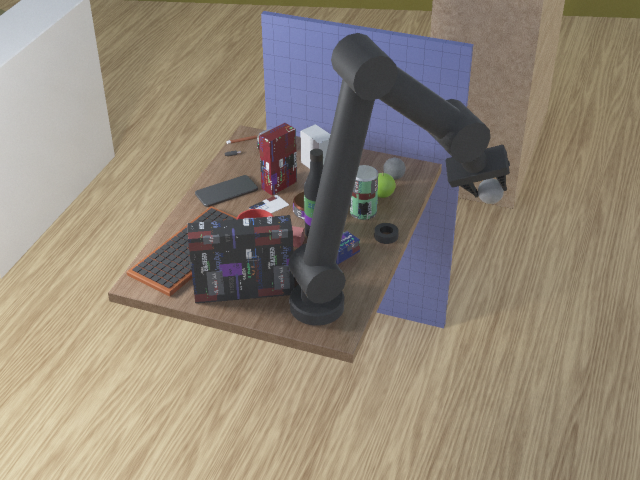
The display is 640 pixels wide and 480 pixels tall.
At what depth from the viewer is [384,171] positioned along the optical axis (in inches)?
100.04

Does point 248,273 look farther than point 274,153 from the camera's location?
No

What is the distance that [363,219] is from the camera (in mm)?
2424

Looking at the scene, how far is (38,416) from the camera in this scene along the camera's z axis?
297.3 centimetres

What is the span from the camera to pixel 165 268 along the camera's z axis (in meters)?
2.266

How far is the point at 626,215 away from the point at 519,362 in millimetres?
918

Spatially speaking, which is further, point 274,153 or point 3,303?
point 3,303

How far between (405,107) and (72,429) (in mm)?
1593

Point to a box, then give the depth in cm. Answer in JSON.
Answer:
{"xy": [241, 258], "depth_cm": 213.3}

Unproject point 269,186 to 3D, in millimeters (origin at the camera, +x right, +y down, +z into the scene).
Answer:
(-127, -134, 2498)

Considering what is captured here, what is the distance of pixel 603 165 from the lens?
398.0cm

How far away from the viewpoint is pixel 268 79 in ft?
9.522

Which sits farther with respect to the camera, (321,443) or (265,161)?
(321,443)

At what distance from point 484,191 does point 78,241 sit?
1908mm

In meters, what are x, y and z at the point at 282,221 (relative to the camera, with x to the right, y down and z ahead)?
(-0.080, -0.040, 2.129)

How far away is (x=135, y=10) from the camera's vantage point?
508.7cm

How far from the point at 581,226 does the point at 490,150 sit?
1699 mm

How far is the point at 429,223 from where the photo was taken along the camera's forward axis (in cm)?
301.6

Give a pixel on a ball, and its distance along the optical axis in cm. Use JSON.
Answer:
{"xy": [394, 168], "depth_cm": 252.1}
